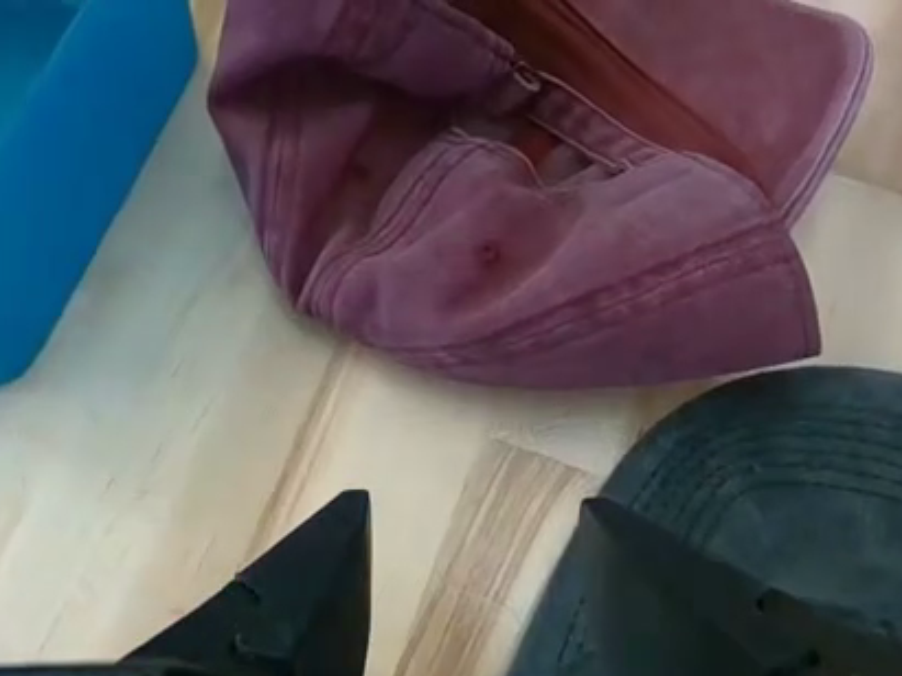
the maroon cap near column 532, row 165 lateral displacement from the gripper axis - Right: 0.03 metres
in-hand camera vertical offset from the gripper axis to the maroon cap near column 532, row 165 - Up: 0.05 metres
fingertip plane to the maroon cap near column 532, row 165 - 0.15 metres
